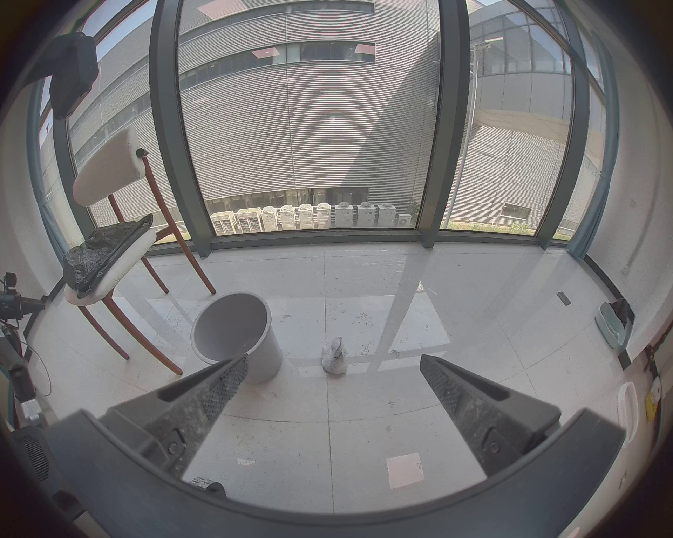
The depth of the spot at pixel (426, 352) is 419 millimeters.
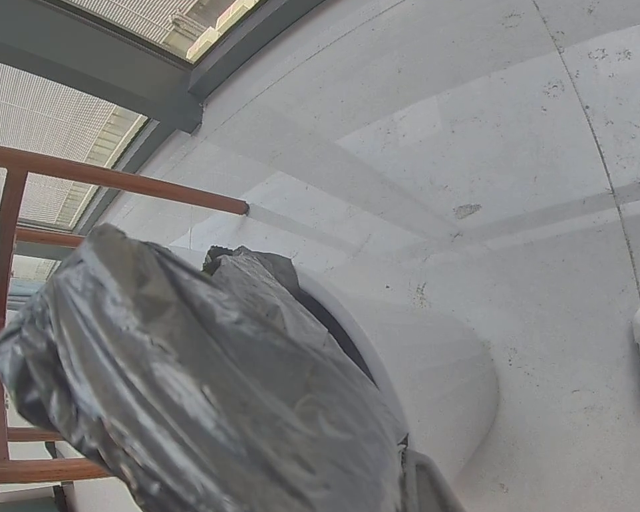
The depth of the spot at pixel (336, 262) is 479 millimeters.
